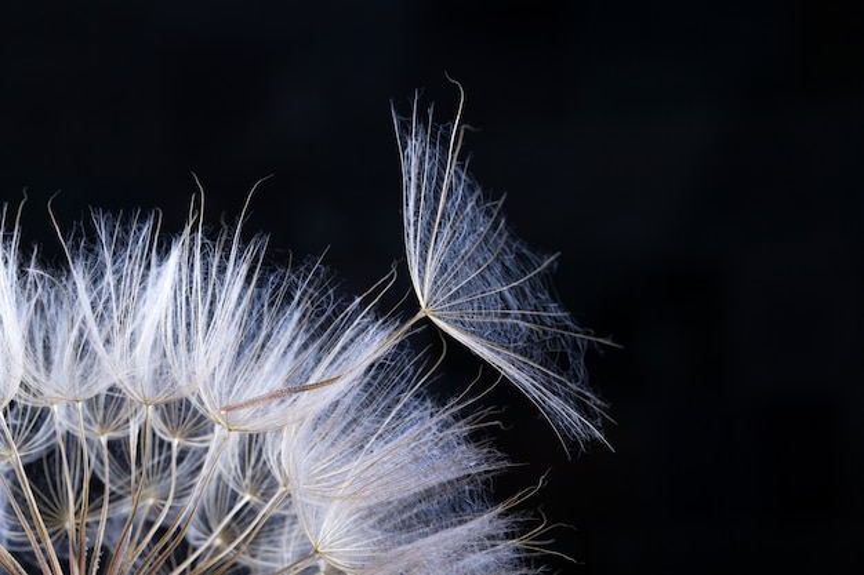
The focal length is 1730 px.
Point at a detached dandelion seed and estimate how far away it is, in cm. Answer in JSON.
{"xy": [490, 280], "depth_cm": 15.0}
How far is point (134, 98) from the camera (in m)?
0.20
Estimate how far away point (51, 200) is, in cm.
18.9
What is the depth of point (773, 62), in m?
0.20
